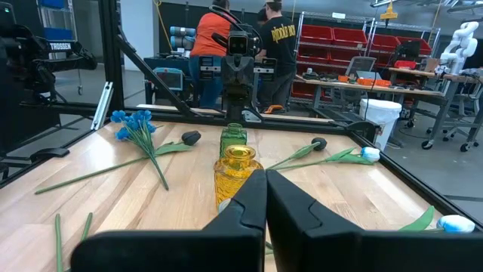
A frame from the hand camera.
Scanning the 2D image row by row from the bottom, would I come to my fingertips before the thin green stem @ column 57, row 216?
no

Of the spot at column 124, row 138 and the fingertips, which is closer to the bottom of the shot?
the fingertips

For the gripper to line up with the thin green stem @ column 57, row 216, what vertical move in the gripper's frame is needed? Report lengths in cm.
down by 16.0

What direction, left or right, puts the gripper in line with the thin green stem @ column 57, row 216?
left

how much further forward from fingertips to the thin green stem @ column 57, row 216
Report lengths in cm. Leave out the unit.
17.3

